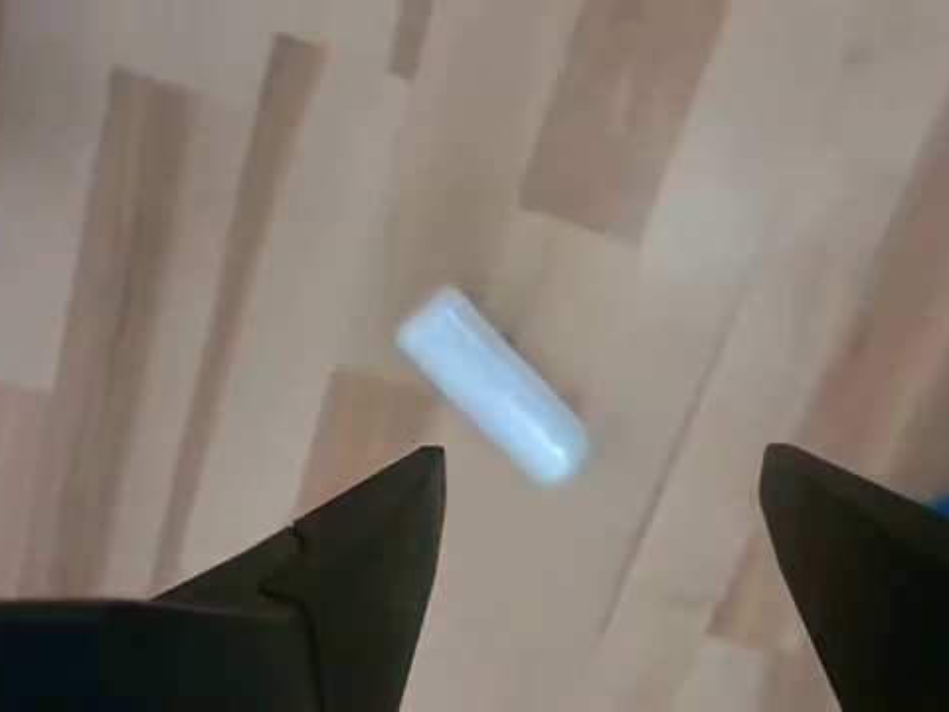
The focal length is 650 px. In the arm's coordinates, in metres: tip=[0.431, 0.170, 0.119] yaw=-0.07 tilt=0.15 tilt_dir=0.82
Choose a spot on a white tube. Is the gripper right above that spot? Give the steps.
White tube: at (493, 386)
Where the gripper would land: (540, 326)
Gap right in the picture ≈ -0.017 m
Gap up in the picture ≈ -0.015 m
Picture right, in the arm's axes = (cos(yaw), sin(yaw)) = (cos(-0.07), sin(-0.07)) = (0.998, -0.070)
Picture up, in the arm's axes = (-sin(yaw), cos(yaw)) = (0.070, 0.998)
Move = gap right × picture right + gap up × picture up = -0.017 × (0.998, -0.070) + (-0.015) × (0.070, 0.998) = (-0.018, -0.014) m
Target = tip + move = (0.431, 0.170) + (-0.018, -0.014) = (0.413, 0.156) m
Length of the move = √((-0.018)² + (-0.014)²) = 0.023 m
Lined up (within 0.02 m)? 0.023 ≥ 0.02, so no
